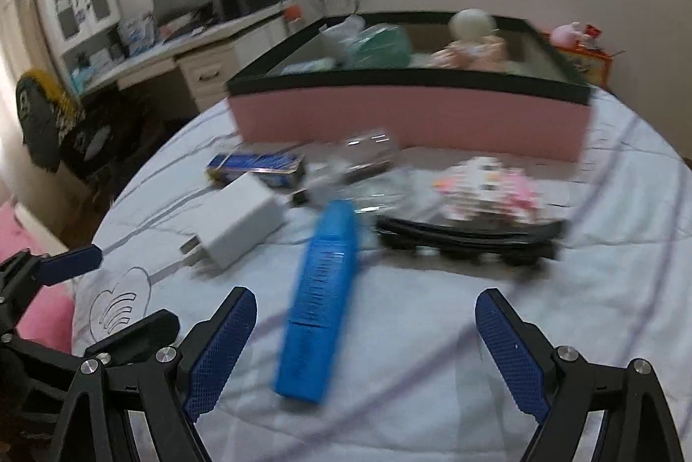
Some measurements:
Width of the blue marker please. 2.1 centimetres.
